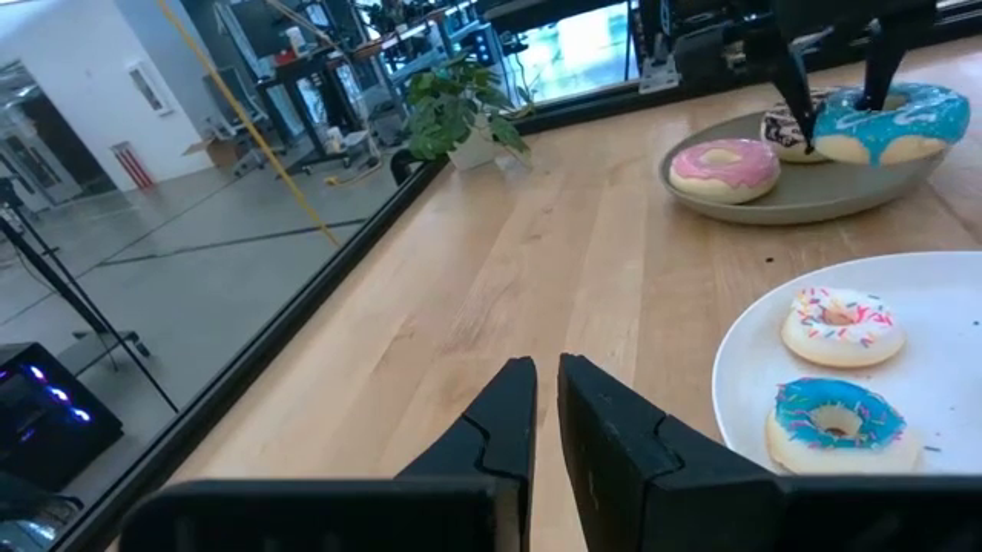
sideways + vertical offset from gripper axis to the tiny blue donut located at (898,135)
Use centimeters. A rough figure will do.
right: 24cm; up: 4cm
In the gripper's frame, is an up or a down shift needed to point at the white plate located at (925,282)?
down
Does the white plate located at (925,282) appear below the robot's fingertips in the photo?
no
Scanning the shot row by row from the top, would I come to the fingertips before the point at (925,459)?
yes
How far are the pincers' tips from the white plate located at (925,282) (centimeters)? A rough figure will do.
approximately 28cm
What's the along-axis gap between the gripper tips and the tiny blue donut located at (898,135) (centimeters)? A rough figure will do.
approximately 23cm
